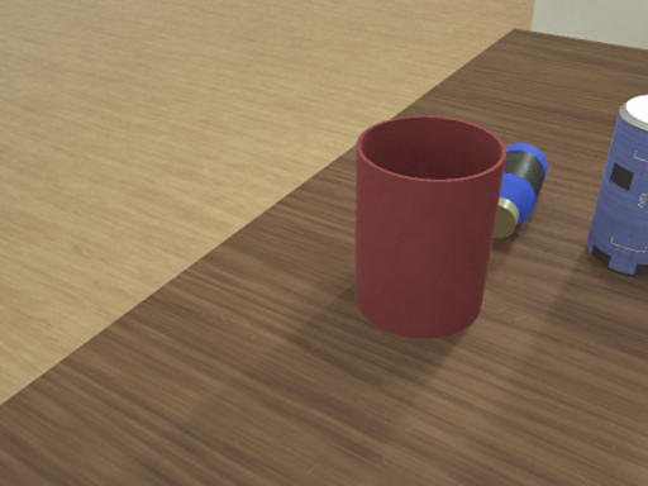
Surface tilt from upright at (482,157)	0°
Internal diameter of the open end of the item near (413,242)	9 centimeters
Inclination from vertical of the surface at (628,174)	0°
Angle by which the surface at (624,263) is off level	90°
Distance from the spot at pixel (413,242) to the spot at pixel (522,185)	17 centimeters
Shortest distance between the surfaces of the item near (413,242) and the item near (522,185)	2 centimeters
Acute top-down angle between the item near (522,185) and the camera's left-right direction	66°
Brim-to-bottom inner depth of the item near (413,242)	12 centimeters
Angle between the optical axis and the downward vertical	56°
